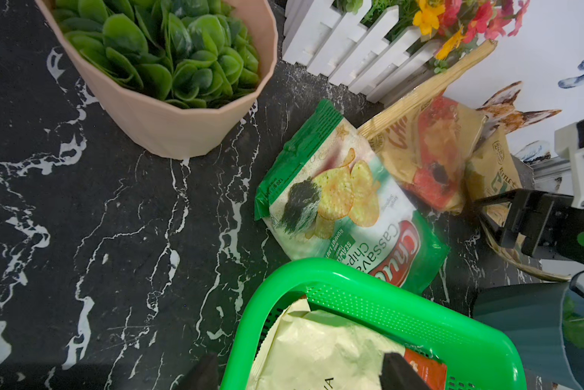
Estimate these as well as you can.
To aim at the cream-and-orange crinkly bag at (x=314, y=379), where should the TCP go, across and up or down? Right: 0.4 inches, down: 6.2 inches.
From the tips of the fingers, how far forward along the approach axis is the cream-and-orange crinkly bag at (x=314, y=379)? Approx. 3.9 inches.
